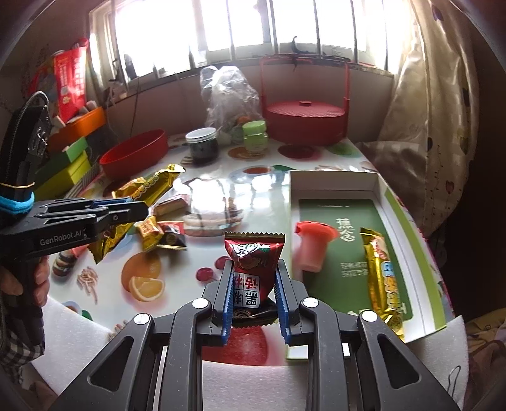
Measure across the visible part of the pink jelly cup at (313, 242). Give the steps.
Real size ≈ 4.9 cm
Edges: (307, 270), (319, 222)
Apparent size = sqrt((319 - 307)^2 + (270 - 222)^2) = 49 px
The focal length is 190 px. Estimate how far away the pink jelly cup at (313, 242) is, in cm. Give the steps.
Distance from the camera = focal length * real size / apparent size = 190 * 4.9 / 49 = 19.0 cm
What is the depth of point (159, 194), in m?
0.189
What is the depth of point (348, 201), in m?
0.268
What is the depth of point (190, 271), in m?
0.213
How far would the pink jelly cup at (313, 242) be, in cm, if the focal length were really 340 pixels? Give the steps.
Distance from the camera = focal length * real size / apparent size = 340 * 4.9 / 49 = 34.0 cm
